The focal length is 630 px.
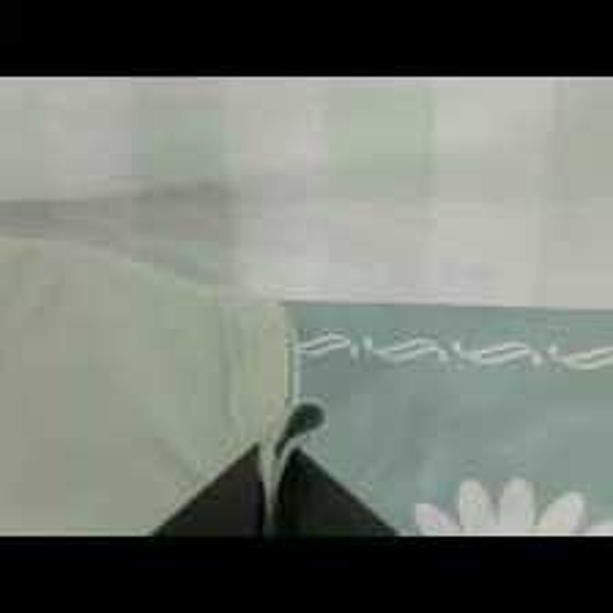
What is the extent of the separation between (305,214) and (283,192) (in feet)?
0.040

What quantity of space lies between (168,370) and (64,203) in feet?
0.280

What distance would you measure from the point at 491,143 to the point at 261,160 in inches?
3.36

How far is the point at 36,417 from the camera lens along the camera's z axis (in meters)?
0.302

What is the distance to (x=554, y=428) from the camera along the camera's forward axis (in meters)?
0.249

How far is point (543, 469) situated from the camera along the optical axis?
25.4 cm

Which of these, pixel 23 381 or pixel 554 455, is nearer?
pixel 554 455

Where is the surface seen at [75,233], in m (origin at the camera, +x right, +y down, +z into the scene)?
(-0.083, -0.047, 0.274)

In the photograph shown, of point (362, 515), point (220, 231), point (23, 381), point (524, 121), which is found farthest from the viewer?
point (23, 381)

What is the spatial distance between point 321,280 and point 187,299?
2.32 inches

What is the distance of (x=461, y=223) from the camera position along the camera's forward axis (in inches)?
9.31

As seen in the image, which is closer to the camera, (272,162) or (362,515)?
(362,515)

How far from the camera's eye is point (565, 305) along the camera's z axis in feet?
0.774

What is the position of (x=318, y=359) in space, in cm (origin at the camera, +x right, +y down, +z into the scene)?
(2.2, 0.7, 26.4)

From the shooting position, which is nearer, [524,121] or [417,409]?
[524,121]

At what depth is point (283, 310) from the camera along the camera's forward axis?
26.2 centimetres

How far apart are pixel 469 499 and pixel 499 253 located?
0.341 feet

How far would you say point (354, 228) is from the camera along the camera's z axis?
0.246 m

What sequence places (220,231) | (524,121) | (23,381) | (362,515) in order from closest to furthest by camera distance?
(362,515) → (524,121) → (220,231) → (23,381)

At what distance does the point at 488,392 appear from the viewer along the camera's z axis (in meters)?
0.251

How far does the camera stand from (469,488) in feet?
0.865

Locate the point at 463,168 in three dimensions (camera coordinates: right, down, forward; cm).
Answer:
(7.3, -6.4, 23.1)
